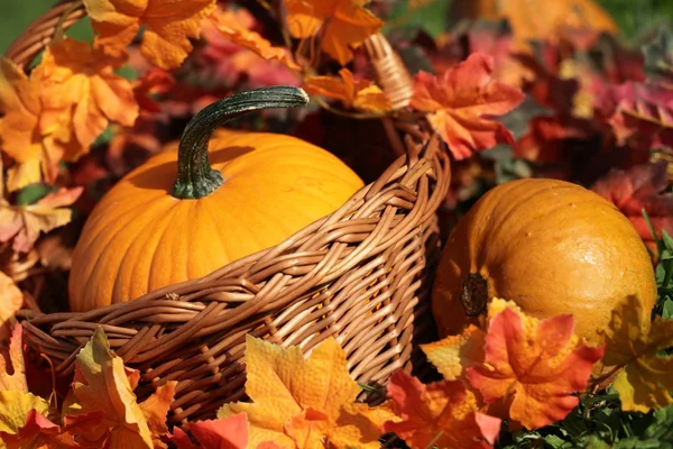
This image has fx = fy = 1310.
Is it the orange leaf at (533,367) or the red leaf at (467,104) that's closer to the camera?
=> the orange leaf
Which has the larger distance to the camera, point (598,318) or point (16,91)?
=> point (16,91)
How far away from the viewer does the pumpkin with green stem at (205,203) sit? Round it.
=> 0.82 metres
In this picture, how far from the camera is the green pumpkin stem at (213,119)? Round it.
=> 0.80 metres
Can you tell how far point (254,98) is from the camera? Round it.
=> 0.79 metres
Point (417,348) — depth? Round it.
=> 0.85 metres
